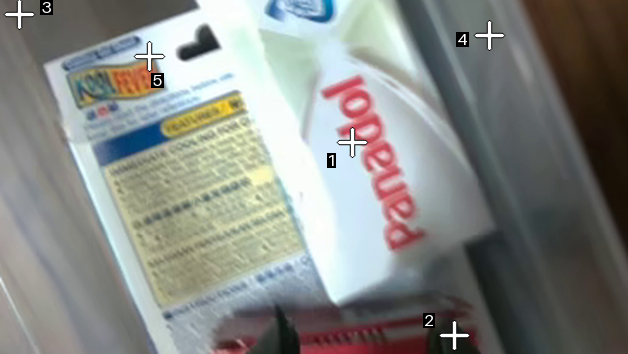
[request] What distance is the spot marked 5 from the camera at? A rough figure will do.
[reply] 0.17 m
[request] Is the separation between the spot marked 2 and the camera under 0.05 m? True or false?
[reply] false
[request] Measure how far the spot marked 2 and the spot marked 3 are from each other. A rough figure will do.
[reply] 0.19 m
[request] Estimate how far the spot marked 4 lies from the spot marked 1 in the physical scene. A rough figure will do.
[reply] 0.09 m
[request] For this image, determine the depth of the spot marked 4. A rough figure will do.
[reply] 0.21 m
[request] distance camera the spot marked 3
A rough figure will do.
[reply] 0.20 m
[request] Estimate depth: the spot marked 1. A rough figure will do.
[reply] 0.15 m
